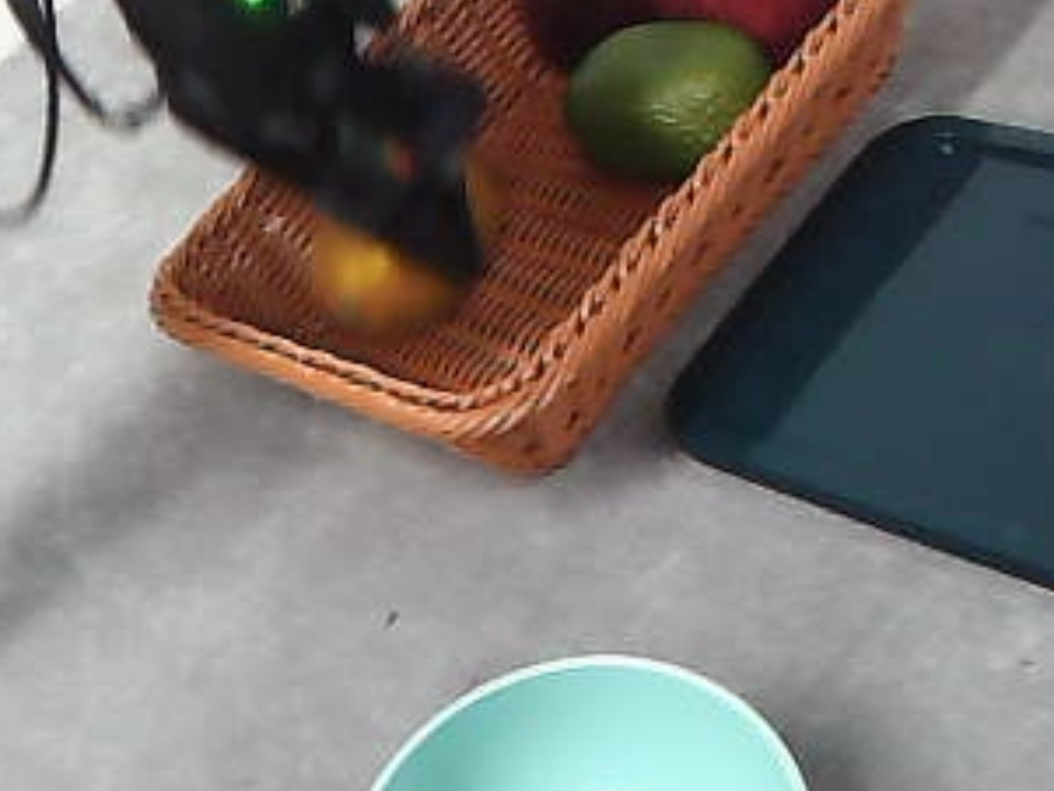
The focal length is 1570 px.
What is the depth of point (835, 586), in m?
0.468
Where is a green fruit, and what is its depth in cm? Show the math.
Pixel: (663, 85)
Opposite edges: (593, 162), (719, 26)
Apparent size = sqrt((719 - 593)^2 + (162 - 26)^2) = 185 px
Actual size ≈ 6.2 cm
Depth = focal length * actual size / apparent size = 1570 * 6.2 / 185 = 52.6 cm
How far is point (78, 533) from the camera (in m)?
0.613
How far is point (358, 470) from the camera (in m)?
0.576
